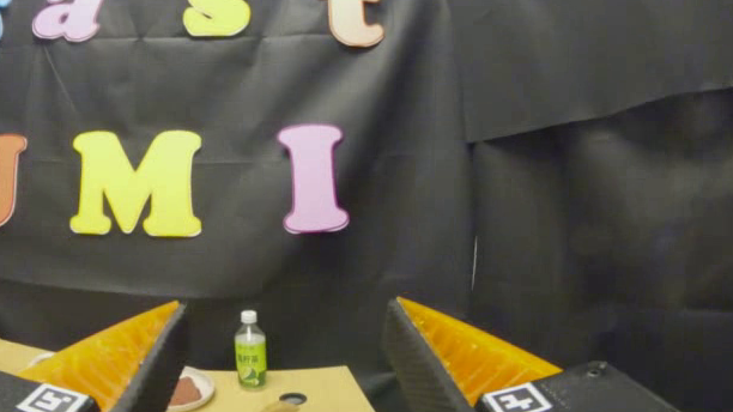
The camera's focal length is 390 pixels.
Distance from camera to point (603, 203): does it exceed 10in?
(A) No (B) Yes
B
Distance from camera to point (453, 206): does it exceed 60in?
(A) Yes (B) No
B
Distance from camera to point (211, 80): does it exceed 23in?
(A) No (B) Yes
B
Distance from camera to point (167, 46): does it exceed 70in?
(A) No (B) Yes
A
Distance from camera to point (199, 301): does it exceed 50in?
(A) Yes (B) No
B
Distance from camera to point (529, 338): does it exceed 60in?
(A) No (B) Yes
A
